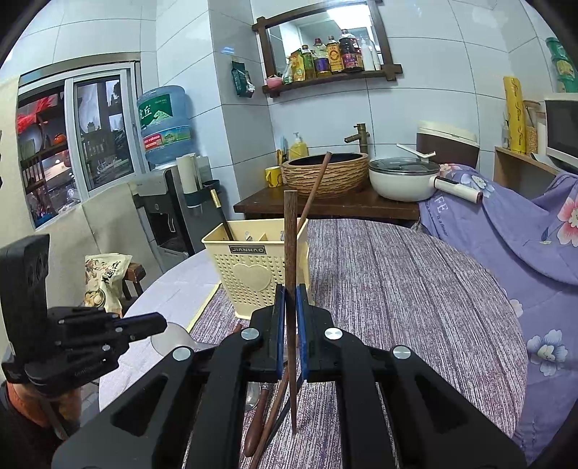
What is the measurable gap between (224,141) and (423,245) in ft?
3.017

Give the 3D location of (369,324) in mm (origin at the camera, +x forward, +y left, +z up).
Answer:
(299, -121, -139)

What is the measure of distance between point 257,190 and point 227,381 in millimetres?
1166

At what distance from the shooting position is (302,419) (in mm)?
185

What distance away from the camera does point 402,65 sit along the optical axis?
2.477ft

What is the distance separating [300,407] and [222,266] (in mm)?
220

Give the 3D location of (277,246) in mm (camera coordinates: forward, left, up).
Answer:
(262, 13, -16)

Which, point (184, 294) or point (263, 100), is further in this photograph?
point (263, 100)

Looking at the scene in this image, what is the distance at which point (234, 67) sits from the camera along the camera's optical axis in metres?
0.869

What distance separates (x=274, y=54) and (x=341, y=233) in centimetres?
117.2

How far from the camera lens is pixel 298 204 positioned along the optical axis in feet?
2.884

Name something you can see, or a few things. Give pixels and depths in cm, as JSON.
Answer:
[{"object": "dark side table", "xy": [325, 209], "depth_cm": 81.1}, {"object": "brown chopstick", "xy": [289, 231], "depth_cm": 12.1}]

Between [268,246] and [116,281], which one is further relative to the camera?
[116,281]

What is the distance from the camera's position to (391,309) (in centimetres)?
31.5

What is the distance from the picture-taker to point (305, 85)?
1.006 m

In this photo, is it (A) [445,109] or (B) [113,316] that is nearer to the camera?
(B) [113,316]

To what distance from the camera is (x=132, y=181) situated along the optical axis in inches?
38.11

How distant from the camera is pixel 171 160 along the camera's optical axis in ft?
3.060
